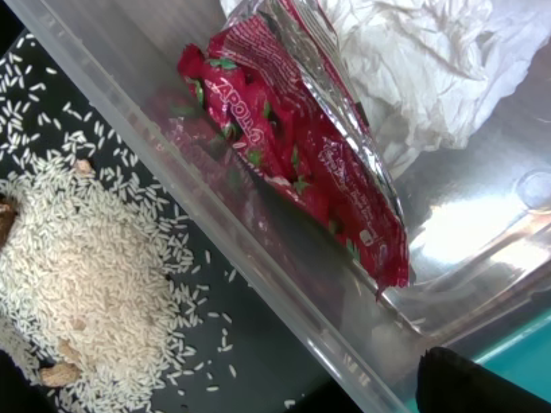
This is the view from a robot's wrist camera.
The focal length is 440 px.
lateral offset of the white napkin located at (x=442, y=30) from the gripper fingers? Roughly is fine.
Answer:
3 in right, more or less.
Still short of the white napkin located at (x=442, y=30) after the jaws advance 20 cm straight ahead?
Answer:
no
